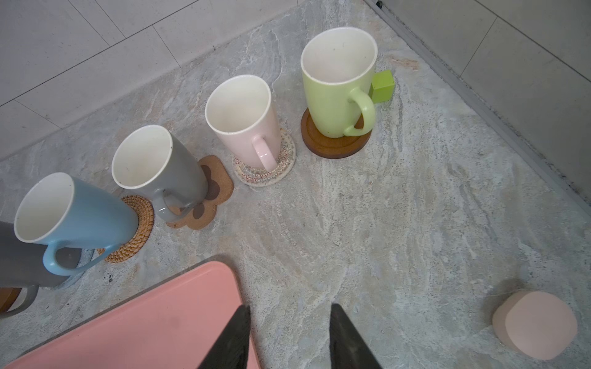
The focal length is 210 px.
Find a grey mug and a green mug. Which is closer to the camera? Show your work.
Grey mug: at (163, 172), depth ≈ 23.4 cm
Green mug: at (339, 55), depth ≈ 26.3 cm
Comparison: 23.4 < 26.3
Closer: grey mug
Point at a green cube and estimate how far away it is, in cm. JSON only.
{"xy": [382, 81], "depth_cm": 30.6}
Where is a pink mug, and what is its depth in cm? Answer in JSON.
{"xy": [241, 116], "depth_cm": 28.6}
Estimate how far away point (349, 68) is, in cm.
26.8
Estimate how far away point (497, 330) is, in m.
0.201
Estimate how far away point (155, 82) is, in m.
0.470
